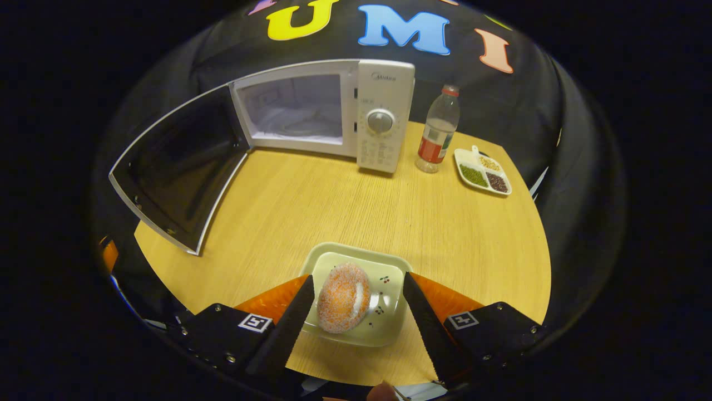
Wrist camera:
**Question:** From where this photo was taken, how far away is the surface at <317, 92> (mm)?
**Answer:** Looks like 293 millimeters.

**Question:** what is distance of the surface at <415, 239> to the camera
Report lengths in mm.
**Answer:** Its depth is about 265 millimeters.

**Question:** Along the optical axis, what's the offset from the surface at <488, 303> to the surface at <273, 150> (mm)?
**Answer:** The surface at <273, 150> is 241 millimeters farther back.

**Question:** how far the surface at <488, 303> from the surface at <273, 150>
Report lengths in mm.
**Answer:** Best guess: 600 millimeters.

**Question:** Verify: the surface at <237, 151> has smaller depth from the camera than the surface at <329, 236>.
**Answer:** no

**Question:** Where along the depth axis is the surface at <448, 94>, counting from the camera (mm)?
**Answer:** Close to 230 millimeters.

